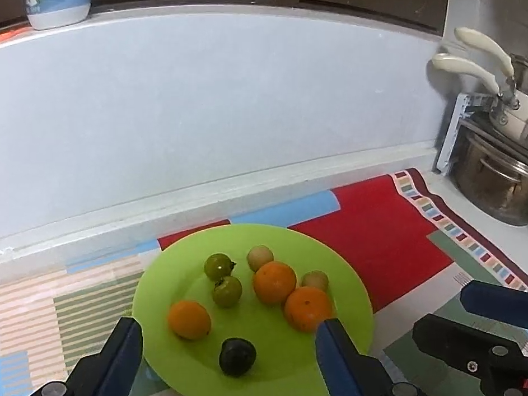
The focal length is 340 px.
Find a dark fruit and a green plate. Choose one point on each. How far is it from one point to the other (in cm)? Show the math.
Dark fruit: at (237, 352), depth ≈ 25.4 cm
Green plate: at (284, 380), depth ≈ 25.4 cm
Gap across the image ≈ 4.5 cm
Depth gap = 25.4 − 25.4 = 0.0 cm
Total distance = √(gap across the image² + depth gap²) = √(4.5² + 0.0²) = 4.5 cm
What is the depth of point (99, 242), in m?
0.343
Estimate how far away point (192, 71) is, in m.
0.295
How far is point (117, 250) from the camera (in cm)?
35.4
